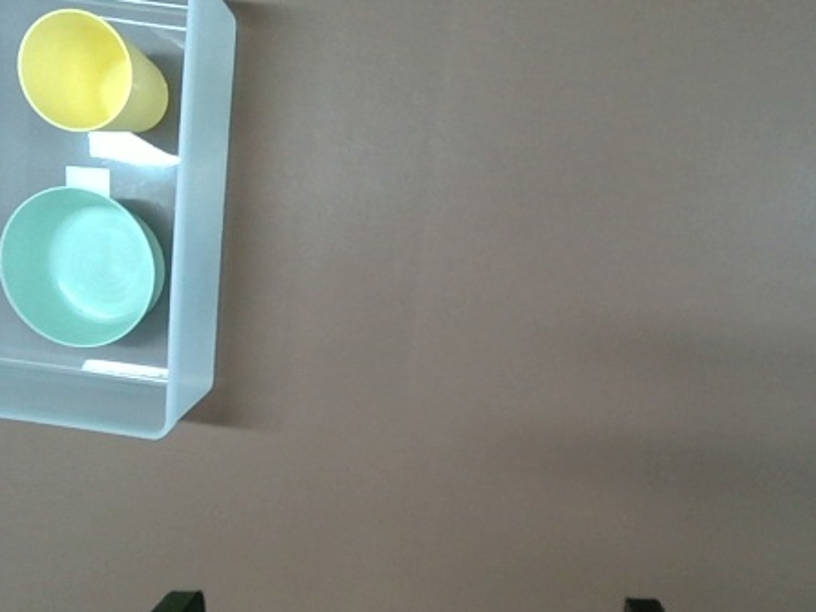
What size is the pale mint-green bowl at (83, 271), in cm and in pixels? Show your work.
Actual size ≈ 11.6 cm
Edge pixels: (29, 326), (124, 208)
Size in the image = √((124 − 29)² + (326 − 208)²) = 151 px
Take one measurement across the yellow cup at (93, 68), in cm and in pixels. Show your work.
Actual size ≈ 8.4 cm
Edge pixels: (93, 15), (93, 130)
Size in the image = 130 − 15 = 115 px
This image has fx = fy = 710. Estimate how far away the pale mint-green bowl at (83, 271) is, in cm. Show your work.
Depth = focal length × actual size ÷ size in the image = 710 × 11.6 ÷ 151 = 54.5 cm
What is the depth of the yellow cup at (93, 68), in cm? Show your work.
Depth = focal length × actual size ÷ size in the image = 710 × 8.4 ÷ 115 = 51.9 cm
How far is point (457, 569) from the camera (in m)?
0.606
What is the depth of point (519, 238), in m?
0.556
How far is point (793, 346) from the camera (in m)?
0.563
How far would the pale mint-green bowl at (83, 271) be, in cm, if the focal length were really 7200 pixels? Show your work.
Depth = focal length × actual size ÷ size in the image = 7200 × 11.6 ÷ 151 = 553.1 cm
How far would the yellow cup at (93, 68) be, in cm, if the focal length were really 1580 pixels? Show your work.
Depth = focal length × actual size ÷ size in the image = 1580 × 8.4 ÷ 115 = 115.4 cm
